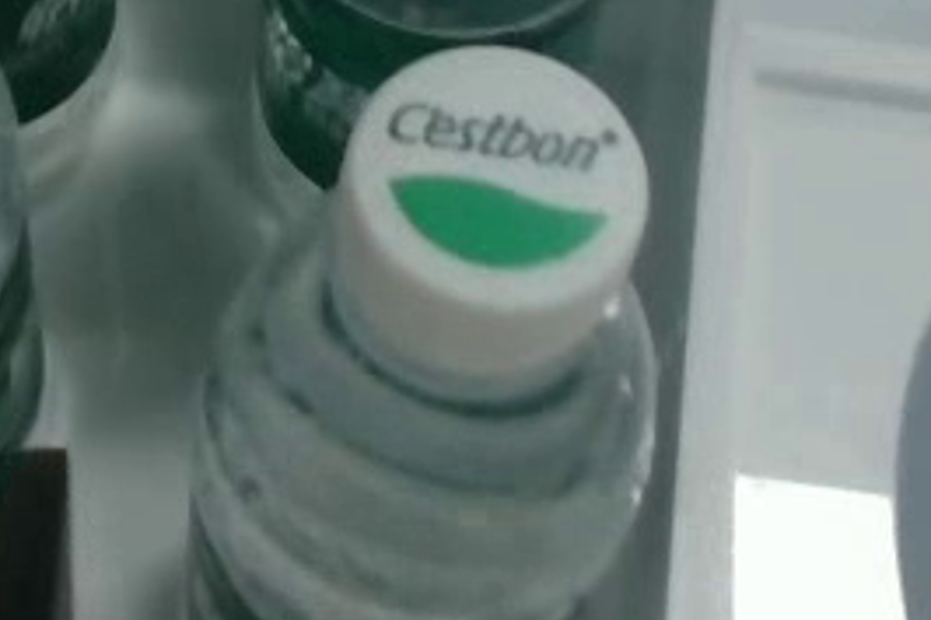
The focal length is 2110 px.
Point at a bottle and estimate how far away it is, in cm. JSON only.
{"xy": [425, 450], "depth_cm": 24.2}
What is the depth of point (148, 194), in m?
0.43
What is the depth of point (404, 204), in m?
0.22
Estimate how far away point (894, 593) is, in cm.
31.7
